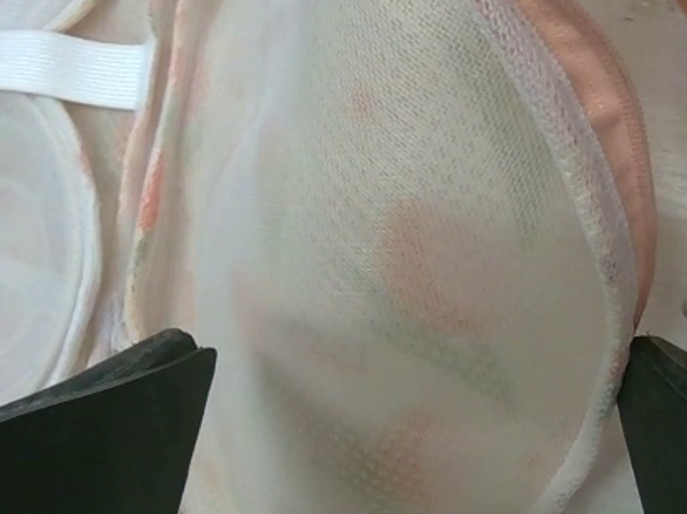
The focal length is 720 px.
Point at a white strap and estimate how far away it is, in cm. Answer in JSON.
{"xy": [34, 62], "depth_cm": 26.9}
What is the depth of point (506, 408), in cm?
14.6
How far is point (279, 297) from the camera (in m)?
0.160
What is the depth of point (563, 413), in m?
0.142
